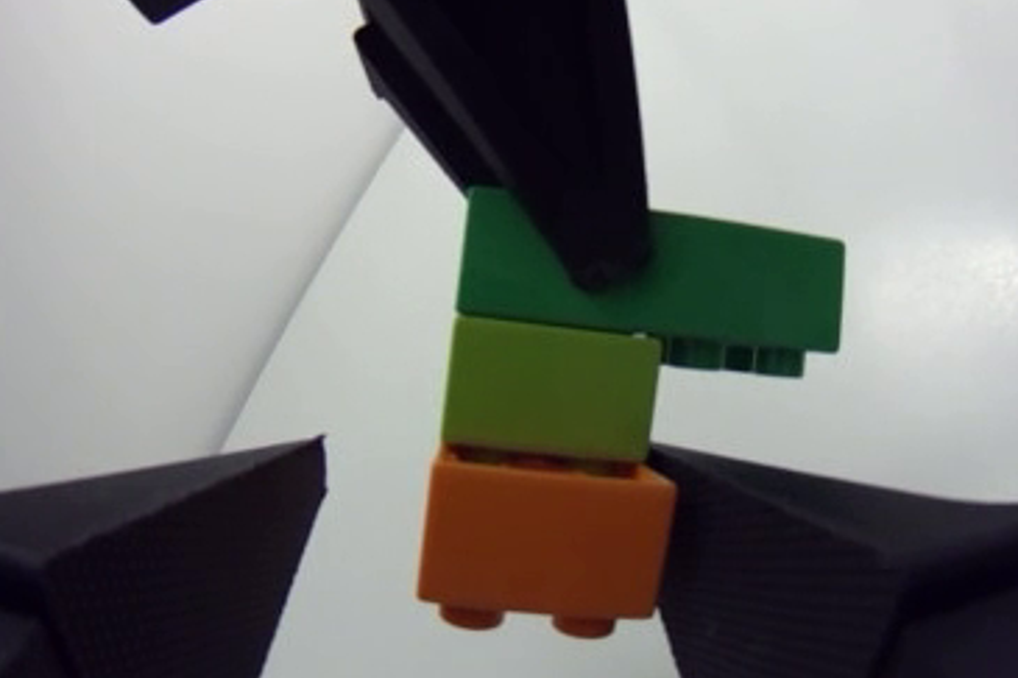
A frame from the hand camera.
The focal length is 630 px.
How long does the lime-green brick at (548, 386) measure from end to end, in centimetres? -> About 2.9 cm
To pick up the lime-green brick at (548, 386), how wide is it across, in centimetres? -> About 1.8 cm
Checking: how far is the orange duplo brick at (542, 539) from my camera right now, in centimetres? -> About 7.6 cm
